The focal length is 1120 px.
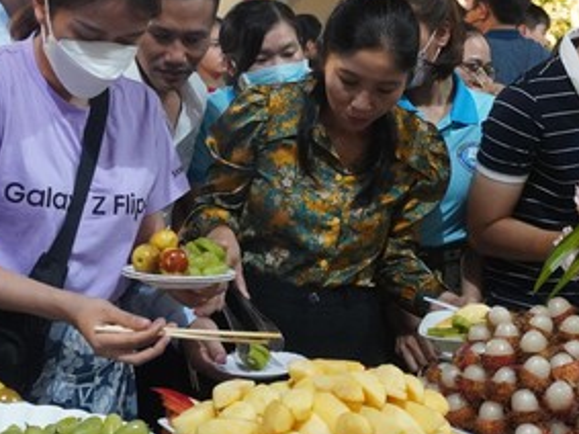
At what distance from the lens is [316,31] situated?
4.59 meters

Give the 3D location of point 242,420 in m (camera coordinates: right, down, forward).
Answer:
(-0.04, 0.19, 1.08)

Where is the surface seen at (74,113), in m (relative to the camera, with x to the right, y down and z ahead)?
(-0.32, -0.15, 1.66)

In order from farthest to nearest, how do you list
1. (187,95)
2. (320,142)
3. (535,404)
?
(187,95)
(320,142)
(535,404)

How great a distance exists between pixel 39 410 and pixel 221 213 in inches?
37.8

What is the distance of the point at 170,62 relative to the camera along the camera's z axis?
7.46 ft

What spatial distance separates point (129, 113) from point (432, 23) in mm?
1162

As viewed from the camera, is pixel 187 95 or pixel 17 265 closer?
pixel 17 265

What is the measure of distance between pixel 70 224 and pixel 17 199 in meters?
0.08

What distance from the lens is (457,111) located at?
8.47 feet

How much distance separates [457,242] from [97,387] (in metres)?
0.98

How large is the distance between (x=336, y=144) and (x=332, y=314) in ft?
1.02

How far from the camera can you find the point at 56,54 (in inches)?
63.4

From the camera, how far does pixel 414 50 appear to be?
1950mm

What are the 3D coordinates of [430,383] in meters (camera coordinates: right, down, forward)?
(0.17, 0.19, 1.32)

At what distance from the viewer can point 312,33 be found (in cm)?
459

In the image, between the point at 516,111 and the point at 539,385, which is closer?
the point at 539,385

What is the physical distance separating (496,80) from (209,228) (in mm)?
1841

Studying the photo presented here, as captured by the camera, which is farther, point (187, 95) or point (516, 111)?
point (187, 95)

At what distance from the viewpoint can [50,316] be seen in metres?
1.52

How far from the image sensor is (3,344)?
5.32 ft

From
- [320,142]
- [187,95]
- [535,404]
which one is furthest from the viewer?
[187,95]

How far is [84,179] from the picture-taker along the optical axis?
64.6 inches
